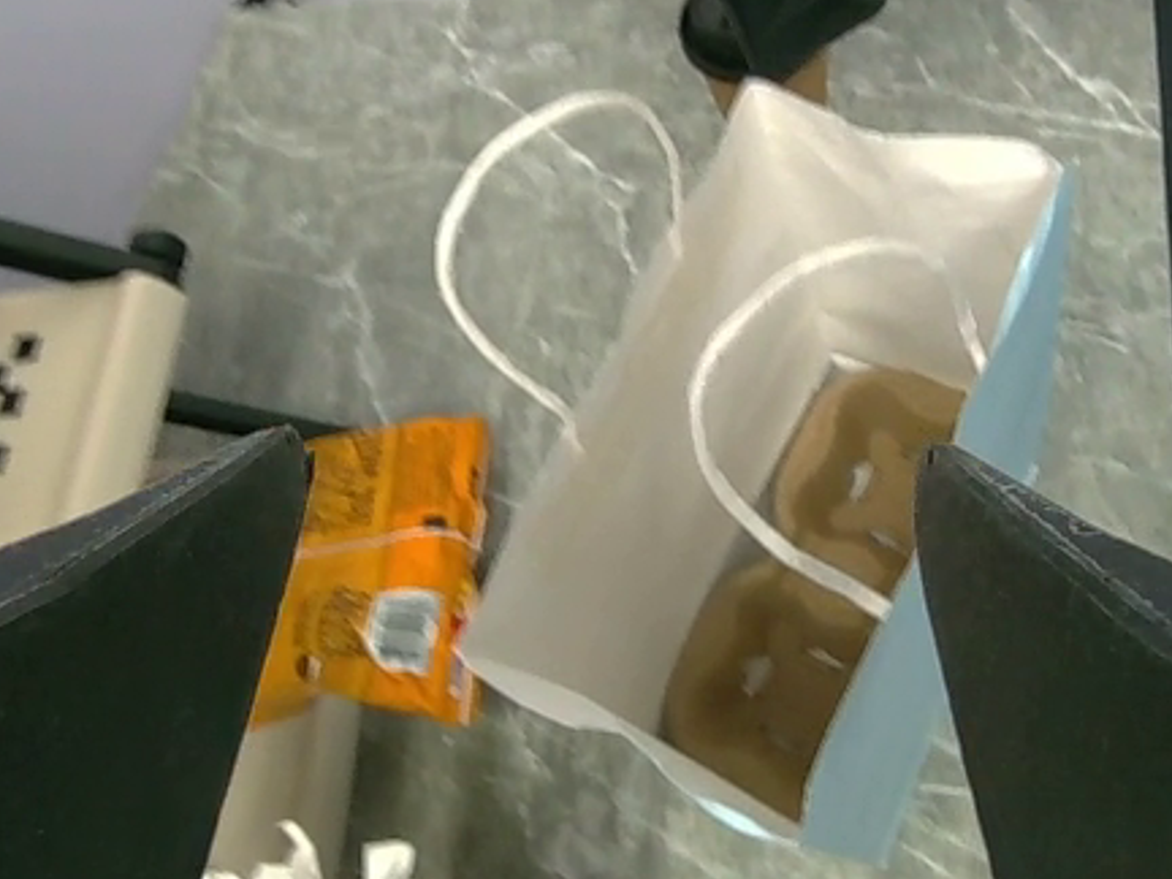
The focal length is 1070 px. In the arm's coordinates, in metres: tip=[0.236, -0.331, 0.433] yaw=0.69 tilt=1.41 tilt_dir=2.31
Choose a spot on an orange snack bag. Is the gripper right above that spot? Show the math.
Orange snack bag: at (383, 576)
Going straight down, the gripper lands at: (867, 805)
Gap right in the image ≈ -0.227 m
Gap up in the image ≈ 0.102 m
Image right, in the arm's axes = (cos(yaw), sin(yaw)) = (cos(0.69), sin(0.69)) = (0.771, 0.637)
Image up, in the arm's axes = (-sin(yaw), cos(yaw)) = (-0.637, 0.771)
Move = gap right · image right + gap up · image up = -0.227 · (0.771, 0.637) + 0.102 · (-0.637, 0.771) = (-0.240, -0.066) m
New position = tip + move = (0.236, -0.331) + (-0.240, -0.066) = (-0.004, -0.397) m
Distance to move = √((-0.240)² + (-0.066)²) = 0.249 m
Lined up (within 0.02 m)? 0.249 ≥ 0.02, so no
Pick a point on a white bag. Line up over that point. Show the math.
White bag: at (828, 242)
Going straight down, the gripper lands at: (867, 805)
Gap right in the image ≈ 0.018 m, after correcting for the viewing angle (in raw pixels, the point is left of the landing spot)
Gap up in the image ≈ 0.174 m
Image right, in the arm's axes = (cos(yaw), sin(yaw)) = (cos(0.69), sin(0.69)) = (0.771, 0.637)
Image up, in the arm's axes = (-sin(yaw), cos(yaw)) = (-0.637, 0.771)
Move = gap right · image right + gap up · image up = 0.018 · (0.771, 0.637) + 0.174 · (-0.637, 0.771) = (-0.097, 0.146) m
New position = tip + move = (0.236, -0.331) + (-0.097, 0.146) = (0.139, -0.185) m
Distance to move = √((-0.097)² + 0.146²) = 0.175 m
Already lined up (within 0.02 m)? 0.175 ≥ 0.02, so no
